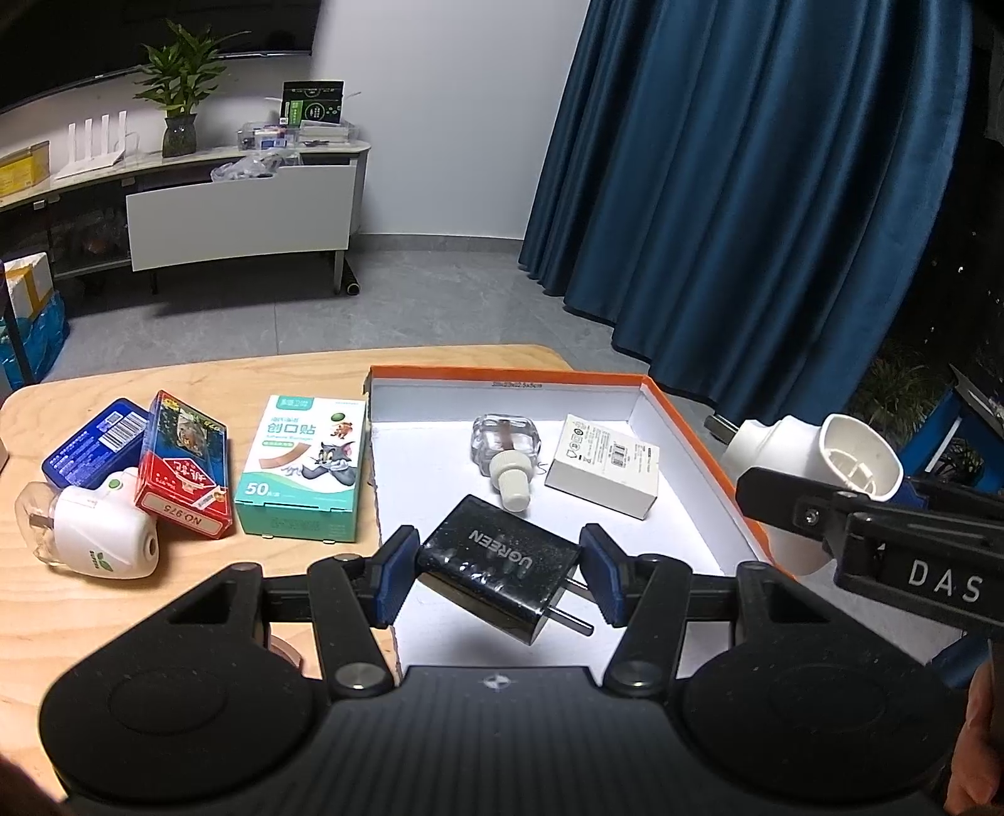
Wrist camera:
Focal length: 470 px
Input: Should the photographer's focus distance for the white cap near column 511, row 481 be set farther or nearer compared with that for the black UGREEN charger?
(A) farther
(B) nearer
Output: A
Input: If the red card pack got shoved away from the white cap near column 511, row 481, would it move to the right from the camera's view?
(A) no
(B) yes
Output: A
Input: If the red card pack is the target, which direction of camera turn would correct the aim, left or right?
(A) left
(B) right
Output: A
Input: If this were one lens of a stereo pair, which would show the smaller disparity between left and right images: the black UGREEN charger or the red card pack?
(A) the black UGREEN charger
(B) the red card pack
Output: B
